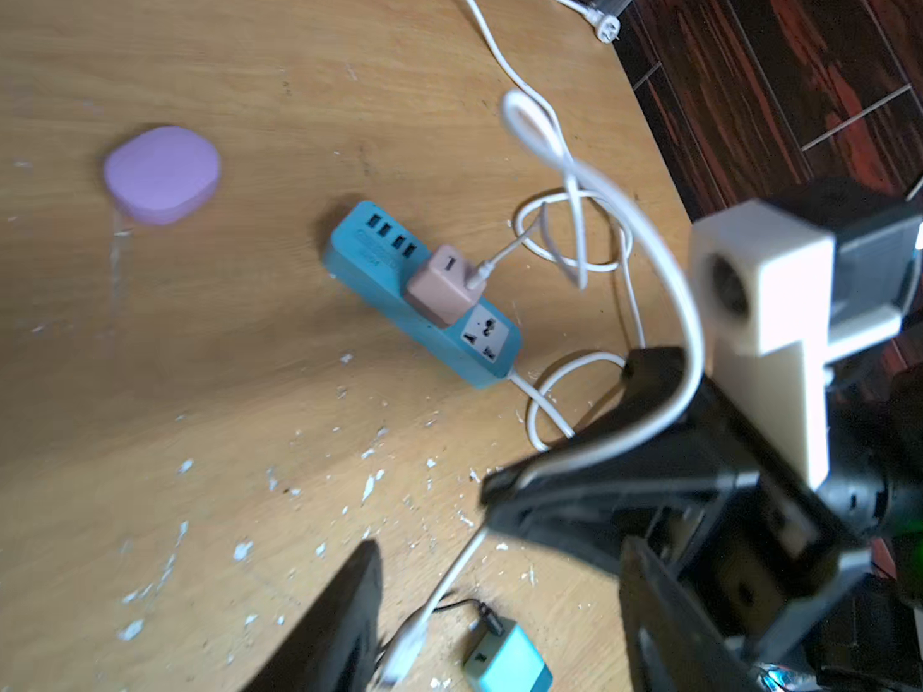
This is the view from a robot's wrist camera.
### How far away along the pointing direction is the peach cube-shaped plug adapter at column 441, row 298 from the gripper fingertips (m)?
0.190

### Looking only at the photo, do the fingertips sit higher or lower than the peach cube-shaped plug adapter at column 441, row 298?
lower

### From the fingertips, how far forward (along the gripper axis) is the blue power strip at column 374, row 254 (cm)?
22.0

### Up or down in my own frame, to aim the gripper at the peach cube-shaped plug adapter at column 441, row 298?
down

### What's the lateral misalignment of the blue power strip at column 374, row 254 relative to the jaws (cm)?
8.1 left

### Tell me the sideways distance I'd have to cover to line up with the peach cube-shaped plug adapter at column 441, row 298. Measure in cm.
3.2 left

